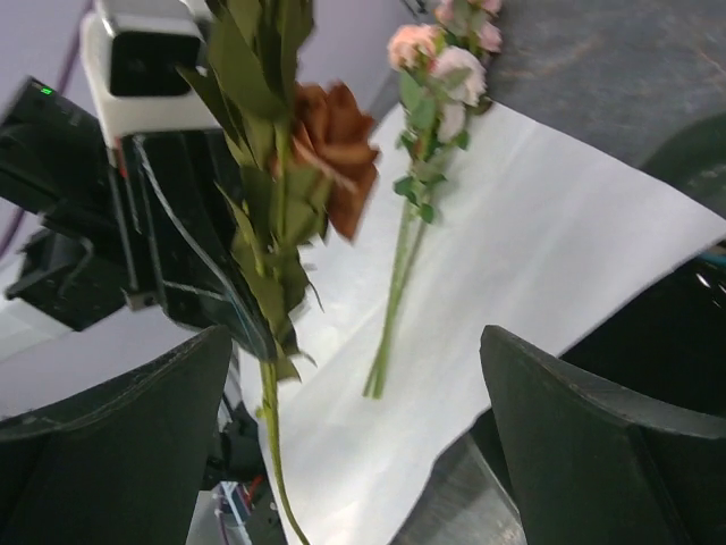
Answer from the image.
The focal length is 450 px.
**Question:** If the camera image were mistakenly flipped horizontally, would the stem at 270,409 appear to the right or left of the gripper? Answer in JSON.
**Answer:** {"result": "right"}

**Question:** Sorting the image centre and the white paper at 550,233 by x descending, which comes first, the centre or the object? Answer in JSON.
**Answer:** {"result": "the object"}

**Question:** If I add a logo on one half, which half makes it overlap the part of the white paper at 550,233, left or right? Answer in JSON.
**Answer:** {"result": "right"}

